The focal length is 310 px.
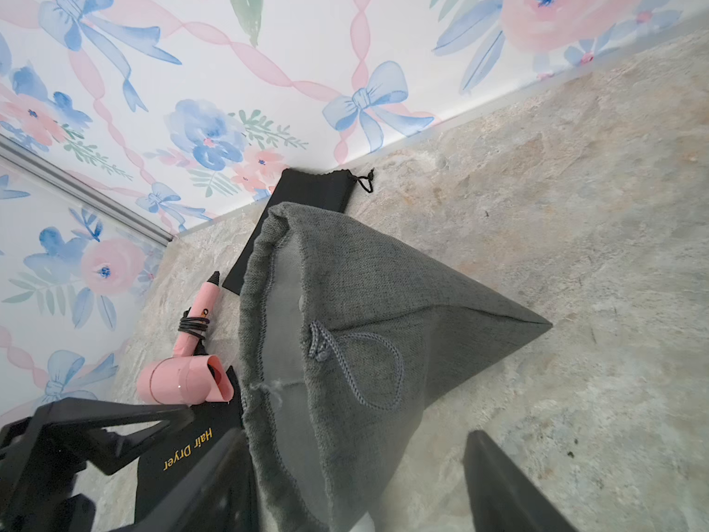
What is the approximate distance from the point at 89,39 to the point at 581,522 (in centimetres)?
77.1

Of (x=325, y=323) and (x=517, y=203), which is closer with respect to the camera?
(x=325, y=323)

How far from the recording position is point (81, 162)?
68.9 centimetres

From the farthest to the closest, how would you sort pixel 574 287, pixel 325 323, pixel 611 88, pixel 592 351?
1. pixel 611 88
2. pixel 574 287
3. pixel 592 351
4. pixel 325 323

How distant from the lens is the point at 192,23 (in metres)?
0.407

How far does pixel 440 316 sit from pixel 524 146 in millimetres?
323

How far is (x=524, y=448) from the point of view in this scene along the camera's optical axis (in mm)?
278

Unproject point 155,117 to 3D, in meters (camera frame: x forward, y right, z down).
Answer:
(0.554, -0.346, -0.242)

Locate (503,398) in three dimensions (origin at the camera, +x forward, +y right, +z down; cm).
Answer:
(30.3, 14.7, 12.1)

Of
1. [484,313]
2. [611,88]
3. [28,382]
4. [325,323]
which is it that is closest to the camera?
[325,323]

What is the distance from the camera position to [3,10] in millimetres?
443

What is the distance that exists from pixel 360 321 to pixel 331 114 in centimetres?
39.8

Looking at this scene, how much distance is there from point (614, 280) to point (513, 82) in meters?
0.264

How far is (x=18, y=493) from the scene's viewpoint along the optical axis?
185 millimetres

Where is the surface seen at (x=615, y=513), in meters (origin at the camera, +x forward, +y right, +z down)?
(0.232, 0.199, 0.175)

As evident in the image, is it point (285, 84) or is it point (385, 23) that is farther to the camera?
point (285, 84)

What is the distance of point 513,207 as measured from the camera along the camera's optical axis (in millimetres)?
386

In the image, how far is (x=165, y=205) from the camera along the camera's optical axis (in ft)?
2.523

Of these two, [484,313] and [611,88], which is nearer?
[484,313]

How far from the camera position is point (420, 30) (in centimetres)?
37.6

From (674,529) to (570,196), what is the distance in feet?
0.935

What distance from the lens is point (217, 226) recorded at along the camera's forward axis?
783 millimetres
